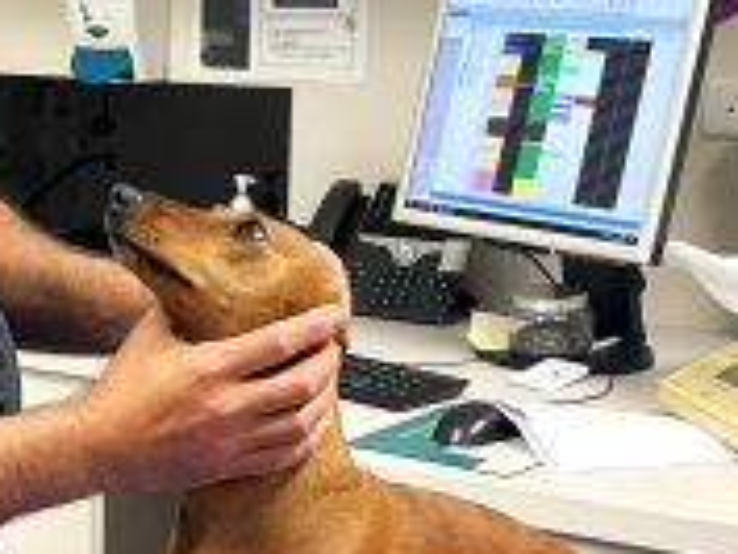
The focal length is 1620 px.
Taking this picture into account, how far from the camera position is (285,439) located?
3.11ft

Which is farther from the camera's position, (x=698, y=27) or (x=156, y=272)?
(x=698, y=27)

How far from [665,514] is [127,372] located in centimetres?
80

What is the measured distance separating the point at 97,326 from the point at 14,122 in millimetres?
1373

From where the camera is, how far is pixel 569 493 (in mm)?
1621

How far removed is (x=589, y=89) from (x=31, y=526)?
3.01 feet

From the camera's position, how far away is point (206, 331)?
970mm

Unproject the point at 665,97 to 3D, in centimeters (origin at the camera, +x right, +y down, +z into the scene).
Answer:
(34, -21, 196)

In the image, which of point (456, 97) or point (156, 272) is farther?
point (456, 97)

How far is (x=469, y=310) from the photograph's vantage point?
237 centimetres

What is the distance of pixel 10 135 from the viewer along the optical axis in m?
2.53

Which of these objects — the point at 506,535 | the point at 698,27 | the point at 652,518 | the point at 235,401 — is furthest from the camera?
the point at 698,27

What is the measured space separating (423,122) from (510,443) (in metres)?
0.54

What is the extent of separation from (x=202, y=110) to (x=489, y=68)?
0.51 m

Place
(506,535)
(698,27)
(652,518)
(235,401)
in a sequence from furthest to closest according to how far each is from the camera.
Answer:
1. (698,27)
2. (652,518)
3. (506,535)
4. (235,401)

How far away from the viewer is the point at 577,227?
6.65 feet

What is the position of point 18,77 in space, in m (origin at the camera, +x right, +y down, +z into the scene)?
(-0.56, -0.32, 2.53)

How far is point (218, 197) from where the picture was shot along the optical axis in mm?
2466

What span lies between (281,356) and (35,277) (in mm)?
352

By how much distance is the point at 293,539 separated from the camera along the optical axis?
0.98 meters

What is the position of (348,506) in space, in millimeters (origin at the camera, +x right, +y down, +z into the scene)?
(-15, 137, 1002)

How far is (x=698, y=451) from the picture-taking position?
1761 millimetres

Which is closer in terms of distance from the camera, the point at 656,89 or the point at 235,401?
the point at 235,401
